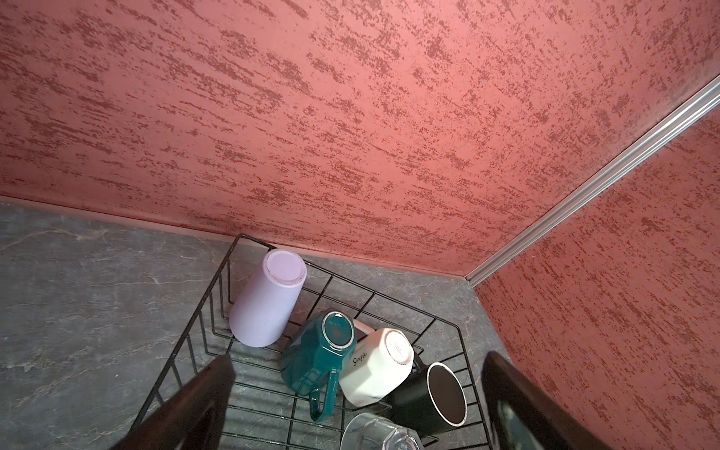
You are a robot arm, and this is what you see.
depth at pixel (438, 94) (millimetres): 405
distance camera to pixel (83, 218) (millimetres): 389
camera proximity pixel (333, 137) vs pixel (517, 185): pixel (333, 137)
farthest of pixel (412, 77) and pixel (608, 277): pixel (608, 277)
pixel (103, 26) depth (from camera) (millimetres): 271
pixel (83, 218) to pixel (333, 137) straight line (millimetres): 405
